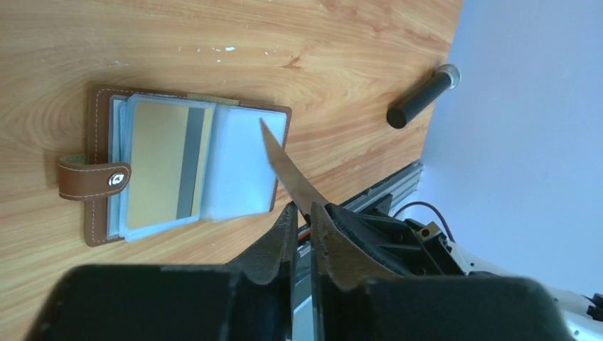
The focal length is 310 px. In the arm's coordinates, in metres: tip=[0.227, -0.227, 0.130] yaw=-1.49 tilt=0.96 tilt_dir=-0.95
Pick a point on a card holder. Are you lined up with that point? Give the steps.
Card holder: pixel (172, 170)
Where the gripper would land if it went straight down: (179, 151)
Error right in the picture ≈ -0.007 m
Error up in the picture ≈ -0.012 m
Picture right, in the arm's axes = (cos(yaw), sin(yaw)) = (cos(-1.49), sin(-1.49)) = (0.081, -0.997)
Picture up, in the arm's axes = (-sin(yaw), cos(yaw)) = (0.997, 0.081)
Move = error right × picture right + error up × picture up = -0.007 × (0.081, -0.997) + (-0.012) × (0.997, 0.081) = (-0.013, 0.006) m
New position = tip + move = (0.227, -0.227) + (-0.013, 0.006) = (0.214, -0.221) m
Distance to move = √((-0.013)² + 0.006²) = 0.014 m
Lined up (within 0.02 m)? 0.014 < 0.02, so yes
